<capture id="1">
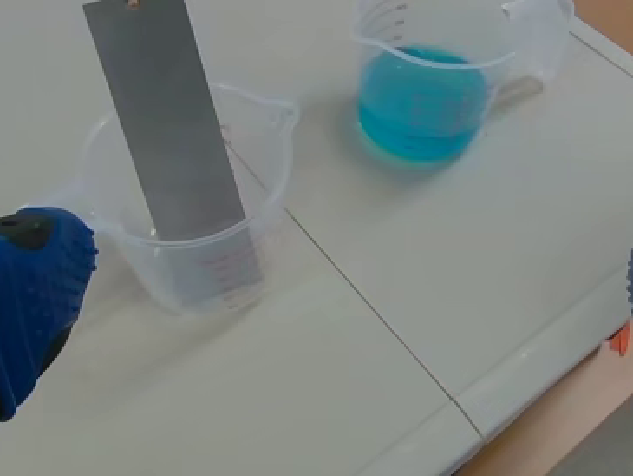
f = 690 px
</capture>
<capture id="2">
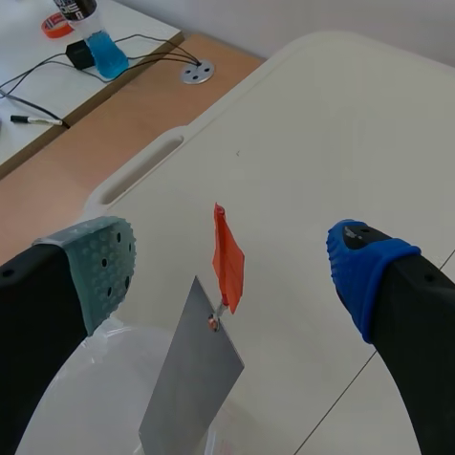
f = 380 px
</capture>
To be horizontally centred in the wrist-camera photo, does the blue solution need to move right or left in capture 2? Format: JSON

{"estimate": "right"}

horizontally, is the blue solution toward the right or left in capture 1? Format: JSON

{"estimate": "right"}

